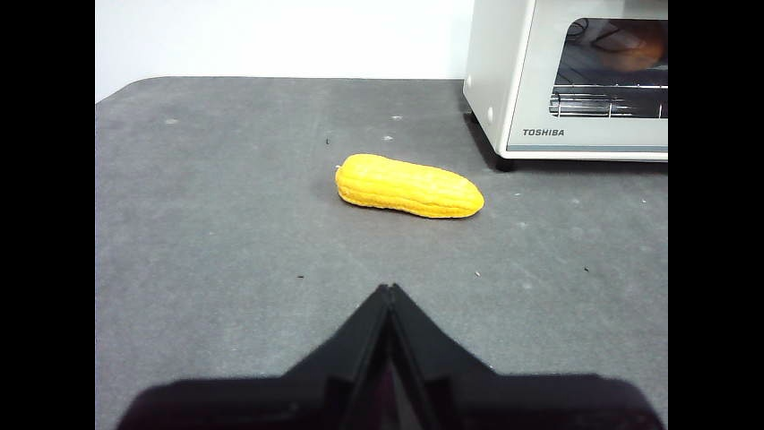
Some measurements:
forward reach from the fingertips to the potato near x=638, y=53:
28.5 cm
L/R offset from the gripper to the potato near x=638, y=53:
right 22.2 cm
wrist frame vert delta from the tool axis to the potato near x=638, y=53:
up 7.9 cm
